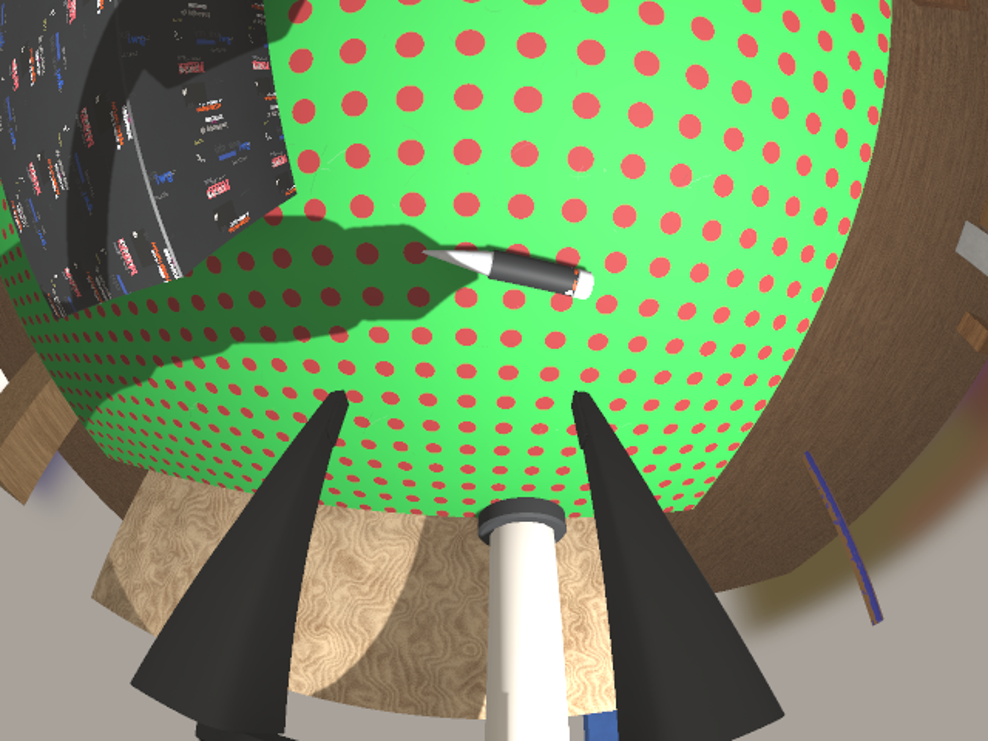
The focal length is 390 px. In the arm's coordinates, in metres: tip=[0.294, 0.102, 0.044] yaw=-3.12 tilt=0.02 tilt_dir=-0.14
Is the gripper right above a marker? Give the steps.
Marker: pixel (522, 270)
Going straight down, the gripper lands at: (472, 271)
Offset right in the picture ≈ 0.026 m
Offset up in the picture ≈ 0.007 m
Picture right, in the arm's axes = (cos(yaw), sin(yaw)) = (cos(-3.12), sin(-3.12)) = (-1.000, -0.022)
Picture up, in the arm's axes = (-sin(yaw), cos(yaw)) = (0.022, -1.000)
Move = offset right * picture right + offset up * picture up = 0.026 * (-1.000, -0.022) + 0.007 * (0.022, -1.000) = (-0.026, -0.008) m
Goal = tip + move = (0.294, 0.102) + (-0.026, -0.008) = (0.268, 0.094) m
Distance to move = sqrt((-0.026)^2 + (-0.008)^2) = 0.027 m
Lined up (within 0.02 m)? 0.027 >= 0.02, so no
